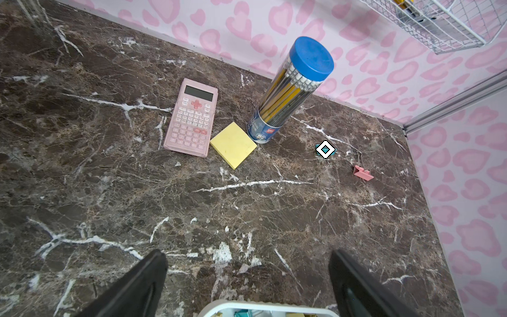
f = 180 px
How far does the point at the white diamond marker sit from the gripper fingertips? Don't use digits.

Forty-two centimetres

